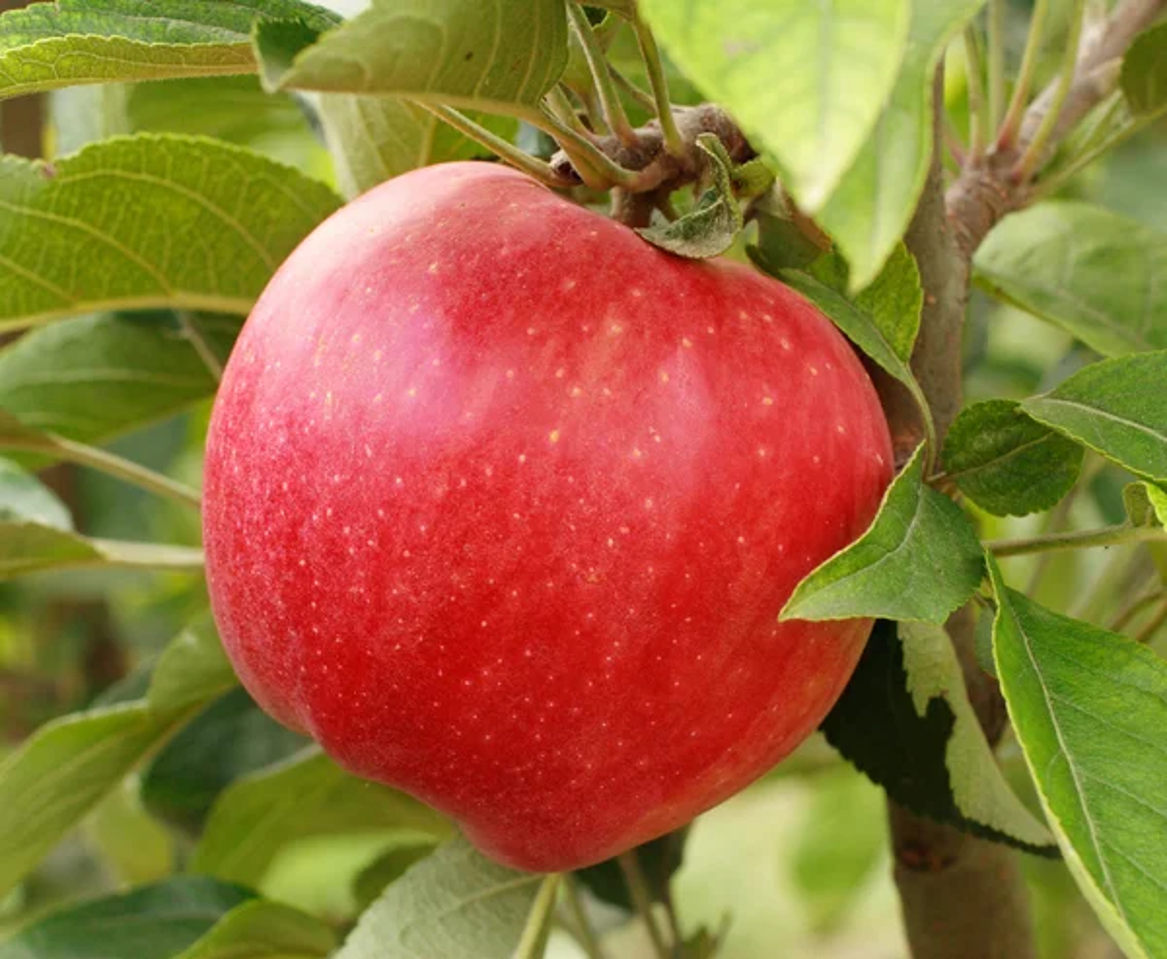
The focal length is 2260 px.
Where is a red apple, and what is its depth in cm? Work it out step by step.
Pixel: (537, 514)
Edge pixels: (281, 269), (788, 747)
Size in pixels = sqrt((788 - 281)**2 + (747 - 269)**2) = 697 px
Real size ~ 7.1 cm
Depth = focal length * real size / size in pixels = 2260 * 7.1 / 697 = 23.0 cm
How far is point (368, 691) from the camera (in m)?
0.232
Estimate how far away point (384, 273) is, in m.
0.236
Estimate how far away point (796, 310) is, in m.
0.243
